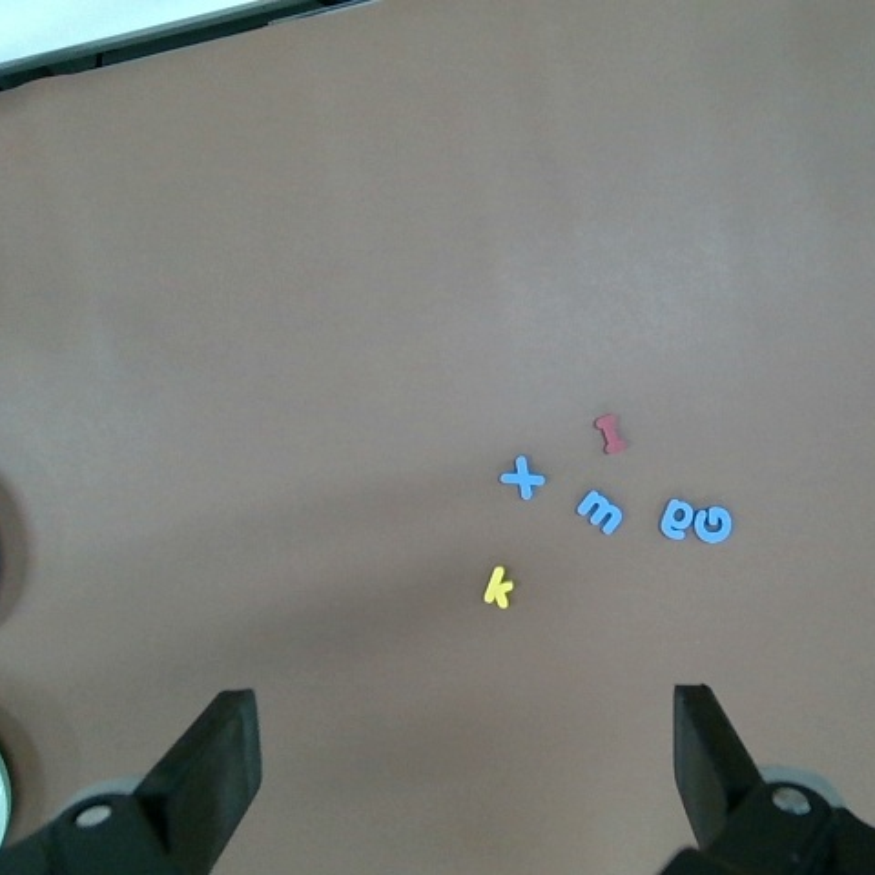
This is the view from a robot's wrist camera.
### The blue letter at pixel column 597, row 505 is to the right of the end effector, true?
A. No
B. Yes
B

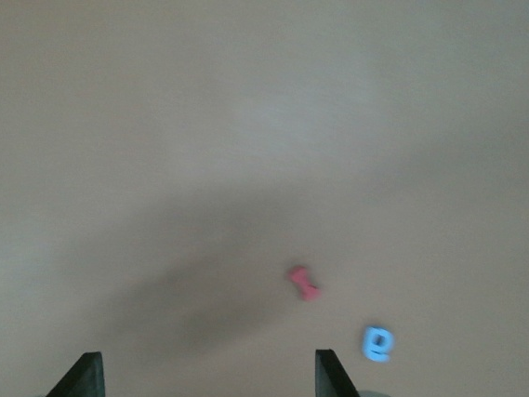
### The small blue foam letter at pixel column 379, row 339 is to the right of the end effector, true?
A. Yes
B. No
A

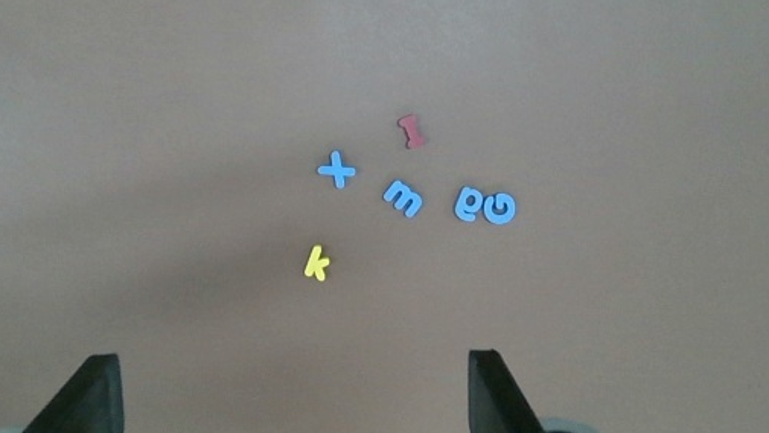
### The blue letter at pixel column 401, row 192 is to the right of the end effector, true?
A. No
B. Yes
B

